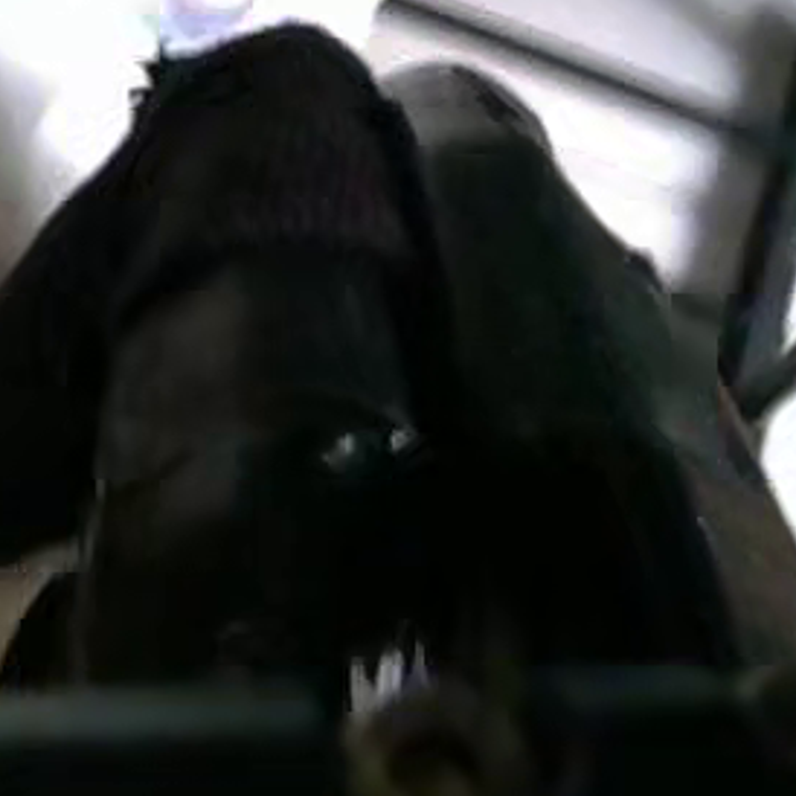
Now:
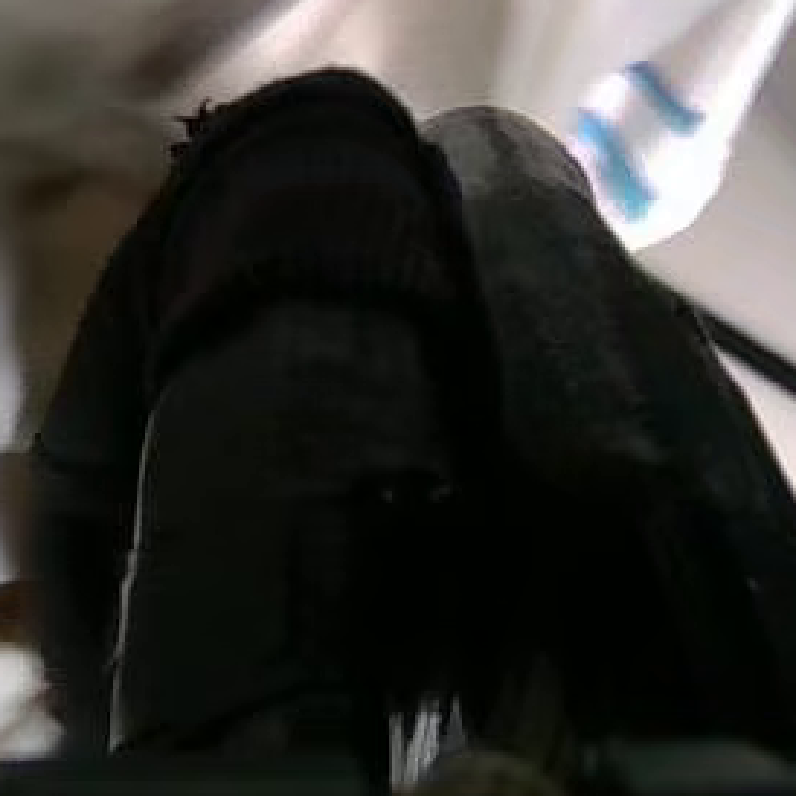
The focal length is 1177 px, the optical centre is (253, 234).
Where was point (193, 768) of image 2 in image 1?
on the gripper
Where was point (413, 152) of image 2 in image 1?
on the gripper
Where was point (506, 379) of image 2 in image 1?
on the gripper
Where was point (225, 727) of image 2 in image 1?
on the gripper
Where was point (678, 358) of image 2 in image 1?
on the gripper
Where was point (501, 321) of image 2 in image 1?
on the gripper
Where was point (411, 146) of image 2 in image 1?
on the gripper
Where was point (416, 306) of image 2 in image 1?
on the gripper
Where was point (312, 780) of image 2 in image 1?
on the gripper
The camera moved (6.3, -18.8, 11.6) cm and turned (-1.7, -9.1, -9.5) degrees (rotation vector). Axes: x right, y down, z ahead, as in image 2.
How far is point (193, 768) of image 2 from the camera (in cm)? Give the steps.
In image 1: it moves with the camera, so can't triangulate
Depth by eye ≈ 4.8 cm
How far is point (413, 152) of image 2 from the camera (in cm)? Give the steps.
In image 1: it moves with the camera, so can't triangulate
Depth by eye ≈ 7.3 cm
